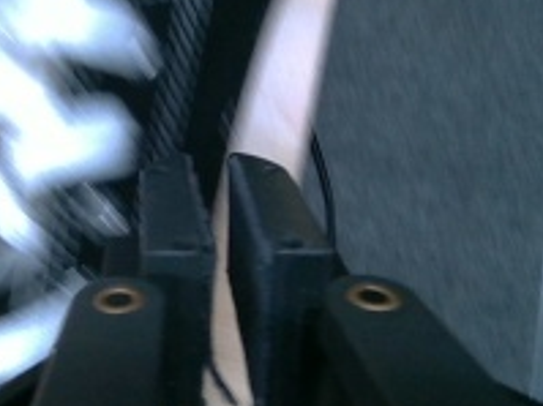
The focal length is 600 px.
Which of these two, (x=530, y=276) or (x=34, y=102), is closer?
(x=34, y=102)

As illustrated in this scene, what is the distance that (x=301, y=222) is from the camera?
82mm

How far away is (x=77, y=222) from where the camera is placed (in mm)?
160

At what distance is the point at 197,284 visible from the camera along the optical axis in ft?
0.25

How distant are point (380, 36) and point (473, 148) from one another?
208 millimetres

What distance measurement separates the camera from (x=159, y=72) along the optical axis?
0.541 ft

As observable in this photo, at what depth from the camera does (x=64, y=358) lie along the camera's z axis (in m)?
0.06

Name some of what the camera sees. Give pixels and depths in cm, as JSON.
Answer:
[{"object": "blurred sneaker", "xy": [77, 132], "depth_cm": 16.0}]

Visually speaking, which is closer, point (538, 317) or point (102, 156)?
point (102, 156)

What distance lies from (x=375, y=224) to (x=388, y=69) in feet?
0.75

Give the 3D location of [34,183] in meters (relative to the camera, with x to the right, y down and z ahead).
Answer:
(-0.067, -0.005, 0.158)

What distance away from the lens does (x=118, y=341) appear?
6.2 cm

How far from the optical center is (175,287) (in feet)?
0.25

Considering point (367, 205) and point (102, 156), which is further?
point (367, 205)

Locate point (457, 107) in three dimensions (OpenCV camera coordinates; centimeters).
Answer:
(26.2, -14.0, 91.1)

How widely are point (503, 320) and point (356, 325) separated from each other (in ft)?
2.89

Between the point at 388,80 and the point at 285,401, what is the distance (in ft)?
2.80

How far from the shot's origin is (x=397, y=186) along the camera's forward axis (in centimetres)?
87.6
